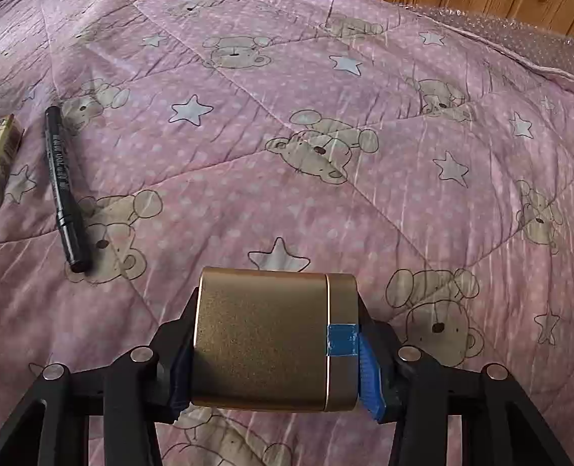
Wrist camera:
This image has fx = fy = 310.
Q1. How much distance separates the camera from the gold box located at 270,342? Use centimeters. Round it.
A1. Roughly 9 cm

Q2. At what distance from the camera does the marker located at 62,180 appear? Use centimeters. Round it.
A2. Roughly 15 cm

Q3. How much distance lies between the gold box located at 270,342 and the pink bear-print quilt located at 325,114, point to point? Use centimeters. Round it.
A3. Roughly 16 cm

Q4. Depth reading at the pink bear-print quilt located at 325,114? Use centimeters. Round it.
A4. Roughly 20 cm

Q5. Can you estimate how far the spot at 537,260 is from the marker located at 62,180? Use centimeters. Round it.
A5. Roughly 31 cm

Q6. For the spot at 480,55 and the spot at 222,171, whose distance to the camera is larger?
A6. The spot at 480,55

